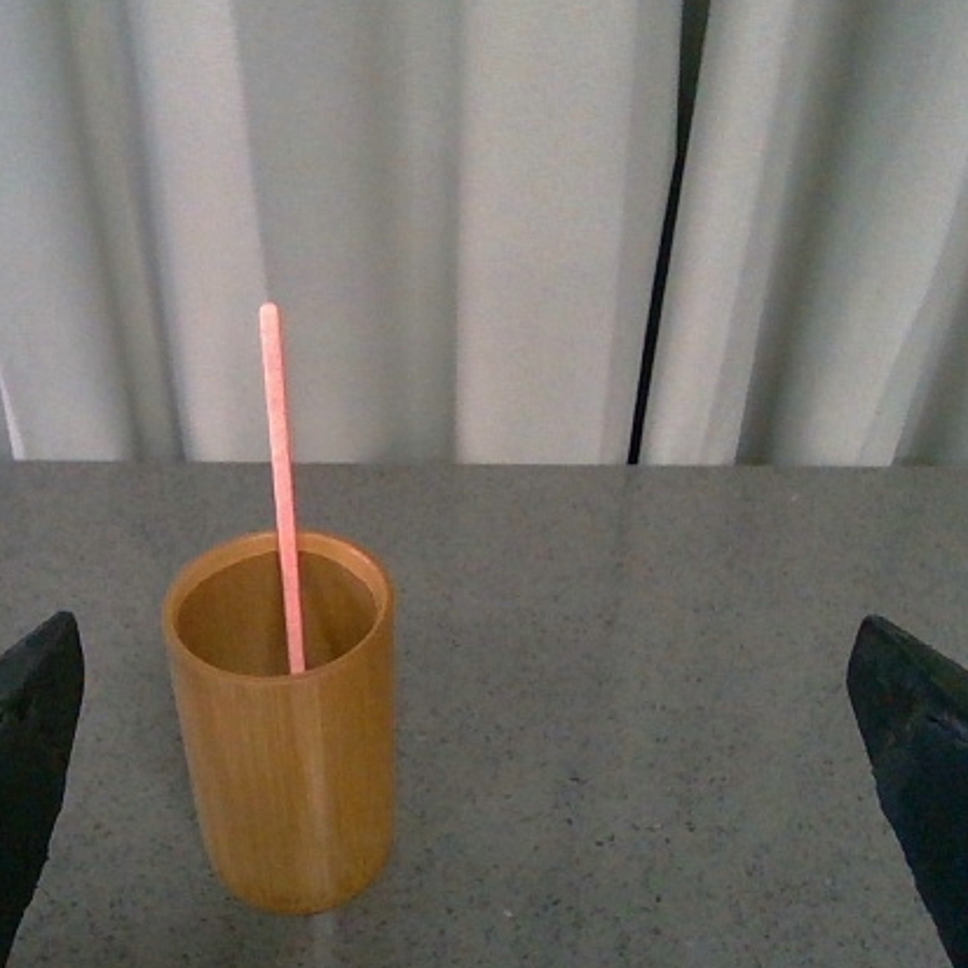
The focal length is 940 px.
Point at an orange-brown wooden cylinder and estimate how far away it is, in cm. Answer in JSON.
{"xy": [282, 760], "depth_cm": 31.2}
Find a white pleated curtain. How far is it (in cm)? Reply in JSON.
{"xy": [444, 139], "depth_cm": 56.8}
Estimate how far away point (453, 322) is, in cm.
62.8
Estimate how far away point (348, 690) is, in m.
0.310
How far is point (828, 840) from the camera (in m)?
0.385
